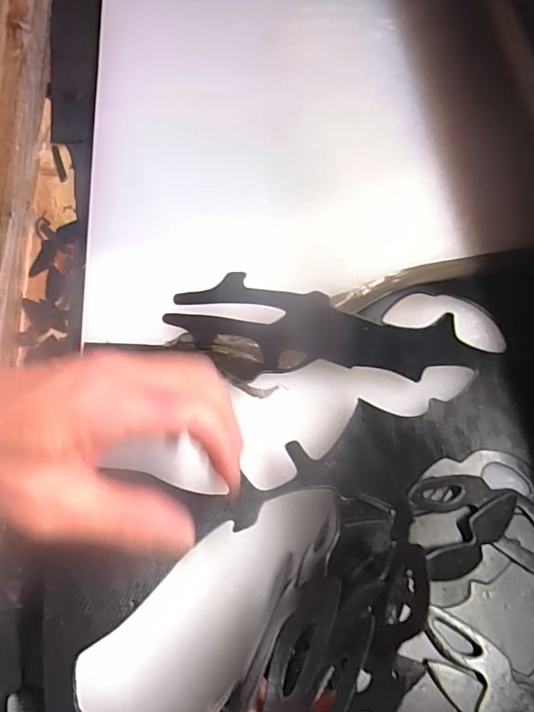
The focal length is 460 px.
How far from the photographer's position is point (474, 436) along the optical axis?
0.33 metres

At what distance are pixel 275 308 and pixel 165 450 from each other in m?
0.12

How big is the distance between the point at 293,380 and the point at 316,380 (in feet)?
0.06

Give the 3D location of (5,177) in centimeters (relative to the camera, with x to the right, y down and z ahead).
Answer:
(-22.1, -15.1, 39.1)

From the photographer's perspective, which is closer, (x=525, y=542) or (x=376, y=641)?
(x=376, y=641)

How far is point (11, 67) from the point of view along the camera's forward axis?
0.43 m

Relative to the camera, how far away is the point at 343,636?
212 millimetres

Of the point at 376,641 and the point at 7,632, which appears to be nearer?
the point at 376,641

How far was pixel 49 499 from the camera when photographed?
18.8 cm

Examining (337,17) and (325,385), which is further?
(337,17)

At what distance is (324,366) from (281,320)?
4.9 centimetres

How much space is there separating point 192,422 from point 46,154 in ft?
1.20

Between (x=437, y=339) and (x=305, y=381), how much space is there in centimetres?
9.7

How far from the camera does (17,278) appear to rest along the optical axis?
379mm

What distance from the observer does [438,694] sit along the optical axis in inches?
10.67

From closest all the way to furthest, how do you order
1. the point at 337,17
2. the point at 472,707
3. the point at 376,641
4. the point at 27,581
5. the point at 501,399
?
the point at 376,641
the point at 472,707
the point at 27,581
the point at 501,399
the point at 337,17

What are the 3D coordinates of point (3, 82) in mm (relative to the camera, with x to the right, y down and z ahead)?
(-245, -254, 430)

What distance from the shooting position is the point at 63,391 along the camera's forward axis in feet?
0.62

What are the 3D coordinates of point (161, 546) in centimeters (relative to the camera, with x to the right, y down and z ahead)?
(-4.4, 8.0, 19.3)

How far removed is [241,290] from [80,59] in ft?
1.07

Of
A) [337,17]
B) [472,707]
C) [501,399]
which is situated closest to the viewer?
[472,707]

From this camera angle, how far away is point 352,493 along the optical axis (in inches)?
10.71

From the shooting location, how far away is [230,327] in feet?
1.08
